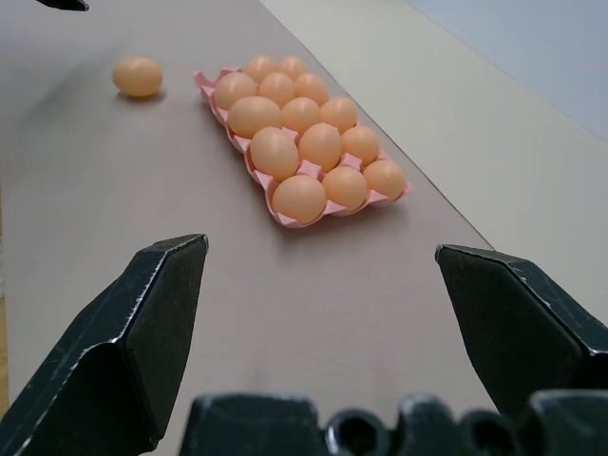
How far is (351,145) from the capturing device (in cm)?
33.9

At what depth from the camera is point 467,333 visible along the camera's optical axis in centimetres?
8.8

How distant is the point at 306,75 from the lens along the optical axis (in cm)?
39.9

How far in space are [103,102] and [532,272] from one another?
16.12 inches

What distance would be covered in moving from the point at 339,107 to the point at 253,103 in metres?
0.09

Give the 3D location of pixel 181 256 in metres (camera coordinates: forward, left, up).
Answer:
(0.081, 0.025, -0.007)

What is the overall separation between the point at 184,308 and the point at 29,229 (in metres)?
0.25

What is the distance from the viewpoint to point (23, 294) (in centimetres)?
23.4

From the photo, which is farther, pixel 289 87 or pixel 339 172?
pixel 289 87

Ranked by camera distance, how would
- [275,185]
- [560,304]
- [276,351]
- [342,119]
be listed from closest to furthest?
[560,304], [276,351], [275,185], [342,119]

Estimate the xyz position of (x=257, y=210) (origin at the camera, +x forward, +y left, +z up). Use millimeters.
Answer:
(316, 34, 12)

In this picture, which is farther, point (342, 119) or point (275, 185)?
point (342, 119)

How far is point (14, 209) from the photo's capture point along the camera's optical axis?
0.28m

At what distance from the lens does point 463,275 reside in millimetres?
90

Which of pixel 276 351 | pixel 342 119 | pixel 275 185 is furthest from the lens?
pixel 342 119

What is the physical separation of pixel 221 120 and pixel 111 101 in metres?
0.12

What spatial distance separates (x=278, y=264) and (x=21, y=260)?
173mm

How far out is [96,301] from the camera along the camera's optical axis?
63 millimetres

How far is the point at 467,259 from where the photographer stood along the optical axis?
8.8 cm

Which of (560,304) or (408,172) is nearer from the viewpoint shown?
(560,304)

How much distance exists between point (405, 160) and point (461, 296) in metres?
0.33

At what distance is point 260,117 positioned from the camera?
333 millimetres

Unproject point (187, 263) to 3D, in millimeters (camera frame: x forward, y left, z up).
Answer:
(85, 25, -9)
